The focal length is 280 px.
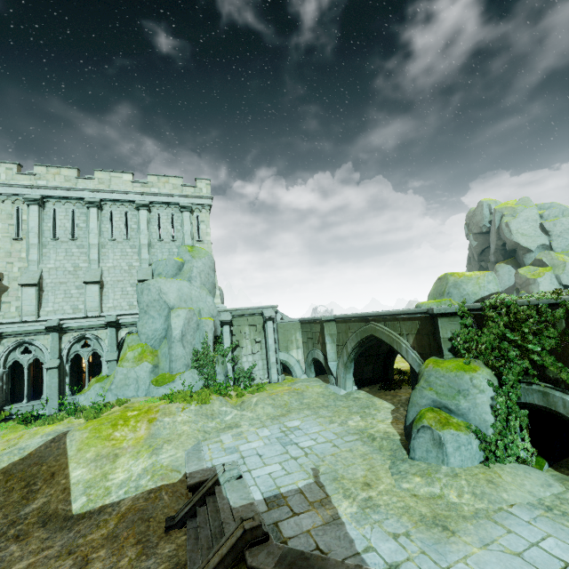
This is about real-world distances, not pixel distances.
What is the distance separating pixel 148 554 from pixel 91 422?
29.1 ft

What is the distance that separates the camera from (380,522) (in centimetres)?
696

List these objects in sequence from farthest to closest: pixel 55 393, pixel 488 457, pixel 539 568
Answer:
pixel 55 393 → pixel 488 457 → pixel 539 568

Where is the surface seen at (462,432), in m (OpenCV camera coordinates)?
(5.46, 4.53, 8.71)

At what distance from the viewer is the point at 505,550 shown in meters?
5.86

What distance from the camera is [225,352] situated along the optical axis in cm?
2125

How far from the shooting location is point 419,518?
6949 mm

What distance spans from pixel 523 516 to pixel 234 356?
17.8 metres

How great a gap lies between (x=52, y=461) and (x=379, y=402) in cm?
1534

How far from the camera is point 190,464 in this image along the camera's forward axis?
10.7 m

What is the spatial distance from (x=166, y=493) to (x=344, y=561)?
268 inches

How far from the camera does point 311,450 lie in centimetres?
1103

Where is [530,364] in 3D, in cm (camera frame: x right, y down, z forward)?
(731, 239, 846)

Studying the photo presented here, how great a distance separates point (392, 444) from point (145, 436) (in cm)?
1077

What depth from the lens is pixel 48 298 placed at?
1861cm

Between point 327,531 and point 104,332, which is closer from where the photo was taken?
point 327,531

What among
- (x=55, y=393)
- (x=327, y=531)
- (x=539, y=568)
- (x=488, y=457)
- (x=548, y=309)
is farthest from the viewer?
(x=55, y=393)

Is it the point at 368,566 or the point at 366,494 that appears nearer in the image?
the point at 368,566

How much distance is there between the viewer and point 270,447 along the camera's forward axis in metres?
11.6

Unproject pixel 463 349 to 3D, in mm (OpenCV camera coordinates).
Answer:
(6489, 2367, 10305)

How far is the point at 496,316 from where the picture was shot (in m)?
9.20

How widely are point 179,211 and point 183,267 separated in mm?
4825

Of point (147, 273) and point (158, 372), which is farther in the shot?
point (147, 273)
